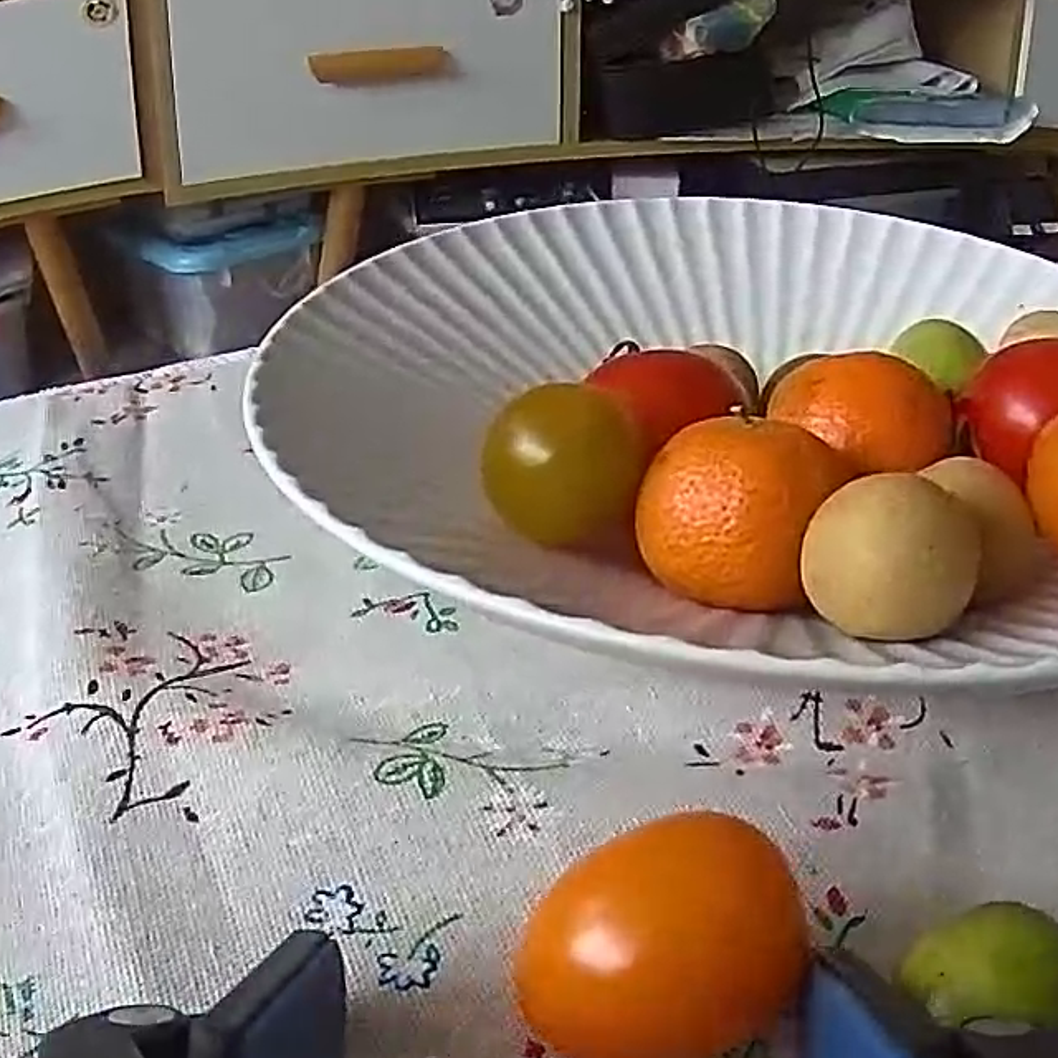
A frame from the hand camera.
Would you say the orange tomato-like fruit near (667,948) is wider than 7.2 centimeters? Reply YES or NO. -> NO
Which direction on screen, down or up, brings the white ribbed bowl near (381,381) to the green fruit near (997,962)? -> down
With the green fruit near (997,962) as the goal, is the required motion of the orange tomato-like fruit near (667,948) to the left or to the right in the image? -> right
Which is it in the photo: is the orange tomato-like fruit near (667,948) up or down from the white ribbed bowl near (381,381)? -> down
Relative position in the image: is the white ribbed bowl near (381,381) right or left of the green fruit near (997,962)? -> left
